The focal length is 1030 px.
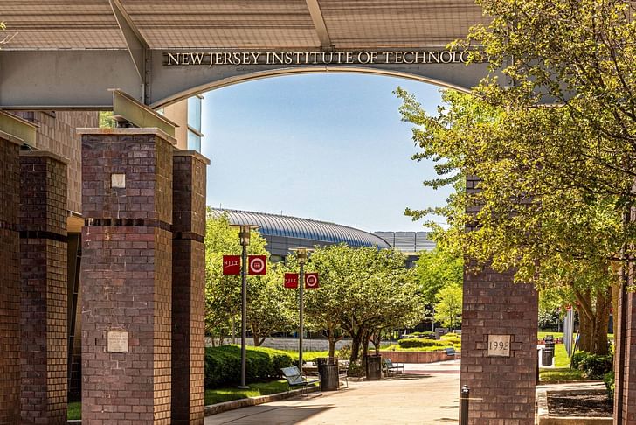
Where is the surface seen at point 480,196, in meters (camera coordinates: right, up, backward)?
(1.95, 0.19, -12.37)

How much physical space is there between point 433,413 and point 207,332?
28.8m

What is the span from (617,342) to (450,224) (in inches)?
143

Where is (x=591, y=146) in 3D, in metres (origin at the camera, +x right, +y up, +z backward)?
(2.93, 0.71, -11.02)

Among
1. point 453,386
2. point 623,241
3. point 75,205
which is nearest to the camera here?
point 623,241

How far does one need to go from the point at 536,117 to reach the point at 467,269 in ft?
16.1

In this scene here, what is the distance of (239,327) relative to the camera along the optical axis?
46844 mm

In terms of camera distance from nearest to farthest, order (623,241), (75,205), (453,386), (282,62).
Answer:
(623,241), (282,62), (75,205), (453,386)

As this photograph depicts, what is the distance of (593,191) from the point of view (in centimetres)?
1071

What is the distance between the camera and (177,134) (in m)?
37.9

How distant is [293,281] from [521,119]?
27.0 m

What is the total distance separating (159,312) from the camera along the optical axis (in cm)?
1467

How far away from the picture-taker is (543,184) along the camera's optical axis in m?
11.0

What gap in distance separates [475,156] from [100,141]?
5.53 metres

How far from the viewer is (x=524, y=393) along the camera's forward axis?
15875 millimetres

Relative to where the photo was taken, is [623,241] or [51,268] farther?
[51,268]

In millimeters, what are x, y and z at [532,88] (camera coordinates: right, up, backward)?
(2407, 1388, -11547)

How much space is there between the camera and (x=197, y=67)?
1574 cm

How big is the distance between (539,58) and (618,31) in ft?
6.58

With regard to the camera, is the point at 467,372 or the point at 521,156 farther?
the point at 467,372

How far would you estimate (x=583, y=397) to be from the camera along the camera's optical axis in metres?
23.1

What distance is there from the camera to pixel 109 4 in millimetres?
14859

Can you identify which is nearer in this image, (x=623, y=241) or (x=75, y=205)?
(x=623, y=241)
